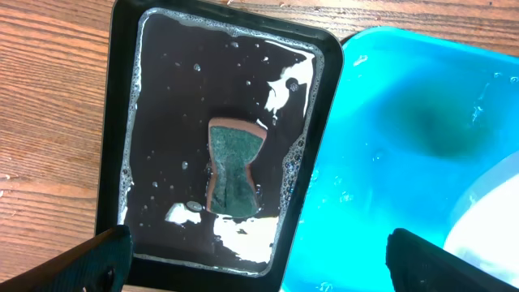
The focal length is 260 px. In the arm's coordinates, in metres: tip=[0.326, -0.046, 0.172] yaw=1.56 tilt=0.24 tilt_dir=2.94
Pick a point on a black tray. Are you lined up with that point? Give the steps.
Black tray: at (152, 274)
Going straight down, the gripper lands at: (252, 147)
Gap right in the picture ≈ -0.105 m
Gap up in the picture ≈ -0.140 m
Picture right, in the arm's axes = (cos(yaw), sin(yaw)) = (cos(1.56), sin(1.56)) = (0.011, 1.000)
Picture up, in the arm's axes = (-sin(yaw), cos(yaw)) = (-1.000, 0.011)
Move = gap right × picture right + gap up × picture up = -0.105 × (0.011, 1.000) + (-0.140) × (-1.000, 0.011) = (0.139, -0.107) m
Goal = tip + move = (0.326, -0.046) + (0.139, -0.107) = (0.465, -0.153) m
Distance to move = √(0.139² + (-0.107)²) = 0.175 m
Lined up (within 0.02 m)? 0.175 ≥ 0.02, so no
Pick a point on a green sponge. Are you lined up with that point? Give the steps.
Green sponge: at (237, 136)
Going straight down, the gripper lands at: (252, 147)
Gap right in the picture ≈ -0.013 m
Gap up in the picture ≈ 0.011 m
Picture right, in the arm's axes = (cos(yaw), sin(yaw)) = (cos(1.56), sin(1.56)) = (0.011, 1.000)
Picture up, in the arm's axes = (-sin(yaw), cos(yaw)) = (-1.000, 0.011)
Move = gap right × picture right + gap up × picture up = -0.013 × (0.011, 1.000) + 0.011 × (-1.000, 0.011) = (-0.011, -0.013) m
Goal = tip + move = (0.326, -0.046) + (-0.011, -0.013) = (0.315, -0.059) m
Distance to move = √((-0.011)² + (-0.013)²) = 0.017 m
Lined up (within 0.02 m)? 0.017 < 0.02, so yes
